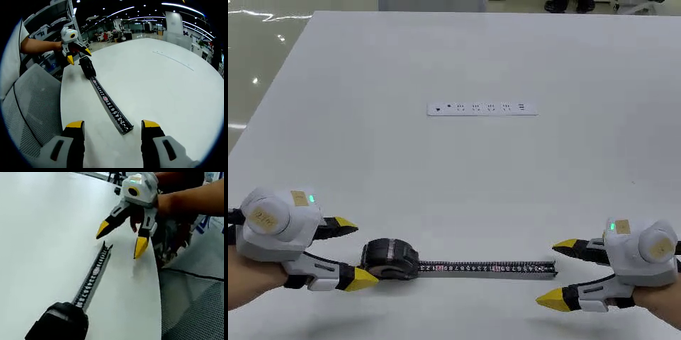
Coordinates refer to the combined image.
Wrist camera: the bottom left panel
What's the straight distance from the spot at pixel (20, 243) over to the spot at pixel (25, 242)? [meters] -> 0.011 meters
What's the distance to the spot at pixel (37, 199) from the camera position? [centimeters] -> 56.3 centimeters
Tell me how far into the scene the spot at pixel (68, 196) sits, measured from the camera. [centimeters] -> 70.9 centimeters
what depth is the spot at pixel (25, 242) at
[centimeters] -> 31.6 centimeters
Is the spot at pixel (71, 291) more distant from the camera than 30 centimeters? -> no
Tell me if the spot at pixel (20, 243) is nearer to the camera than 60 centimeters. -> yes
